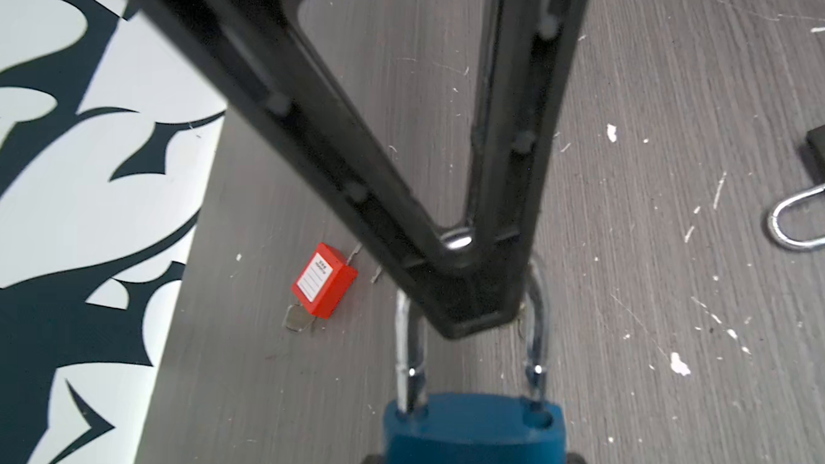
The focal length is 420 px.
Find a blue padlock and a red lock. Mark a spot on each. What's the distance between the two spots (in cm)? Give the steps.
Blue padlock: at (473, 450), depth: about 8.1 cm
Red lock: at (328, 276), depth: about 33.5 cm
Offset in the image plane: about 11.6 cm
Depth offset = 33.5 - 8.1 = 25.4 cm
Distance = sqrt(offset in the image plane^2 + depth offset^2) = sqrt(11.6^2 + 25.4^2) = 27.9 cm
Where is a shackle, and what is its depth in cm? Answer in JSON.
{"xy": [411, 333], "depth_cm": 8.0}
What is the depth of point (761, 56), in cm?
23.8
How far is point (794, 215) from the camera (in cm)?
20.6
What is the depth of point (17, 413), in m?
0.395
